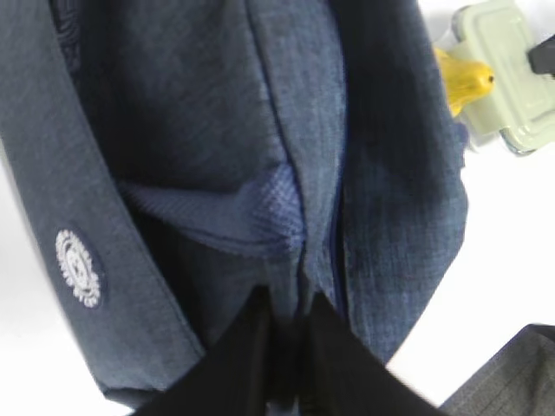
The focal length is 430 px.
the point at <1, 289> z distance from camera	232 mm
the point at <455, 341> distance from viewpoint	367 mm
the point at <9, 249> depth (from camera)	238 mm
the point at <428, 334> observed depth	356 mm
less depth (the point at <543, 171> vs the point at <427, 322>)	the point at <427, 322>
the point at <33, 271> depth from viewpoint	241 mm
